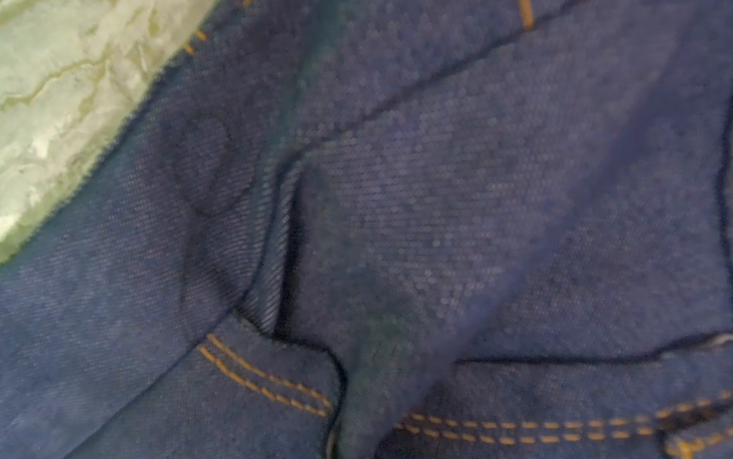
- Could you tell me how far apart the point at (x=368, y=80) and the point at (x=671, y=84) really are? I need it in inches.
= 2.0
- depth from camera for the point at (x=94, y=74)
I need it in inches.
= 3.4
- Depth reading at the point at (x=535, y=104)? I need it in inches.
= 2.6
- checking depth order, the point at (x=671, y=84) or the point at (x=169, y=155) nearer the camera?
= point at (x=671, y=84)
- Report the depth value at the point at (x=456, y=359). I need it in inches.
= 3.3
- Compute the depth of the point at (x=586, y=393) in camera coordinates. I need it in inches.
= 3.1
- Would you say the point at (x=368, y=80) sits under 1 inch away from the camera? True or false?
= false
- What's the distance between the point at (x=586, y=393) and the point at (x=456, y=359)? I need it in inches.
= 1.0
